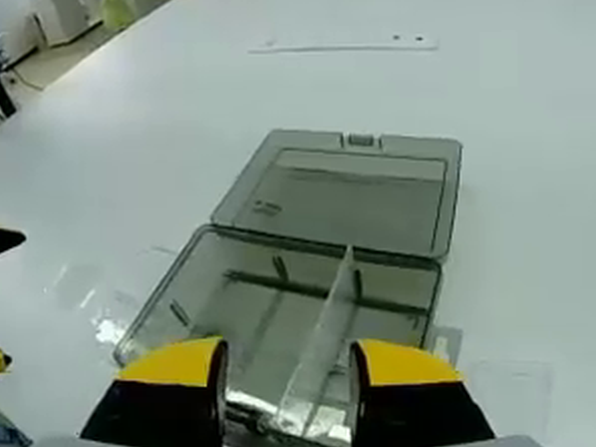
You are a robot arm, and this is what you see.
From the lens, the lid @ (346,197) is about 317mm away.
From the viewpoint of this photo, point (494,7) is 581mm away.
Checking point (243,75) against the box @ (259,307), the one with less depth is the box @ (259,307).
Along the camera's viewing axis, point (460,359) is 232mm out.
